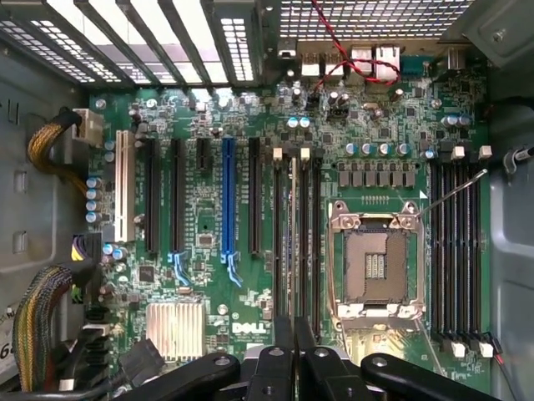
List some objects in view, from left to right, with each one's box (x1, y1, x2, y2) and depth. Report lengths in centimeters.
multicolored cable bundle: [13, 266, 73, 392]; 18.2 cm
multicolored cable bundle: [28, 108, 87, 196]; 19.8 cm
black cable connector: [58, 257, 96, 288]; 20.2 cm
green motherboard: [88, 69, 491, 393]; 26.4 cm
black cable connector: [118, 339, 165, 388]; 21.2 cm
silver heatsink: [146, 303, 204, 362]; 25.4 cm
metal CPU socket: [345, 229, 408, 304]; 26.0 cm
black cable connector: [486, 332, 503, 355]; 24.6 cm

